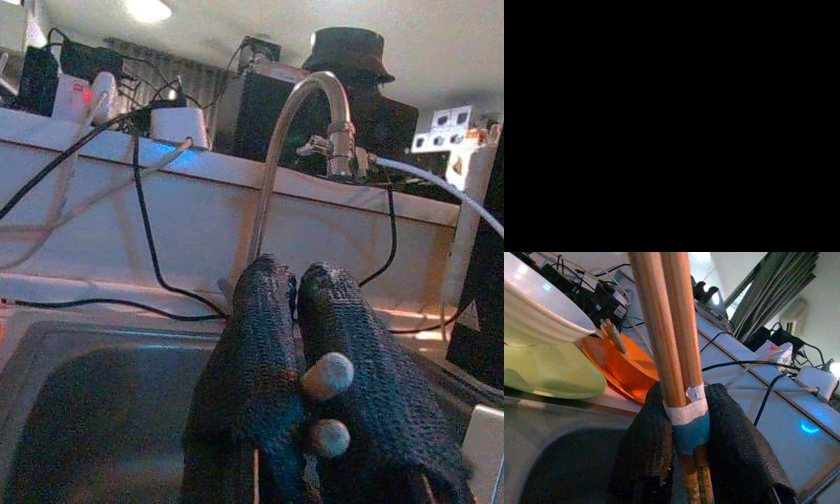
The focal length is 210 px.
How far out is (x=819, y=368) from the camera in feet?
1.39

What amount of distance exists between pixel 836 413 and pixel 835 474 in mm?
112

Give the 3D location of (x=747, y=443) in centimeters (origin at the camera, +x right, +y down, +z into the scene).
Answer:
(2.2, 1.9, 6.1)

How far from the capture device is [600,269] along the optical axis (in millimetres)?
746

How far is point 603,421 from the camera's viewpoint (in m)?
0.26

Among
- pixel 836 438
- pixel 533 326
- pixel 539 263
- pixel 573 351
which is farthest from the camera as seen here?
pixel 539 263

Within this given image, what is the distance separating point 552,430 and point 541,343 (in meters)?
0.10

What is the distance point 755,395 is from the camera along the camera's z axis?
49.5cm

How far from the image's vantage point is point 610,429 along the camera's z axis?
26.9 cm

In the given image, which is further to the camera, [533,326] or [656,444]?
[533,326]

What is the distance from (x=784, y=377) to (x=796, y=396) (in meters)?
0.05

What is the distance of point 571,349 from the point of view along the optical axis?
1.054 ft

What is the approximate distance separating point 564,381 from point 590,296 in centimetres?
51.0

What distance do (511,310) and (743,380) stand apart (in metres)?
0.46

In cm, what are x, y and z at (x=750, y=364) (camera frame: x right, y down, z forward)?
(18.7, -2.9, 49.8)

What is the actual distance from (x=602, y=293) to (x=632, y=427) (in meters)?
0.70

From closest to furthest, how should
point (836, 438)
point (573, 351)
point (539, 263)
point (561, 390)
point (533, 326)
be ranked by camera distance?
point (533, 326) → point (561, 390) → point (573, 351) → point (836, 438) → point (539, 263)

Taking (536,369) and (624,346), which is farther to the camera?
(624,346)

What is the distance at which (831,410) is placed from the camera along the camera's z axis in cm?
40.8

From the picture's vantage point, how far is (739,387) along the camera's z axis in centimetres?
51.4

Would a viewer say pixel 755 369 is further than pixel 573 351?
Yes

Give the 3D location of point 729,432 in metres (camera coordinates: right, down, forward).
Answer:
(0.018, 0.017, 0.065)

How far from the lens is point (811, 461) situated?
0.42 metres
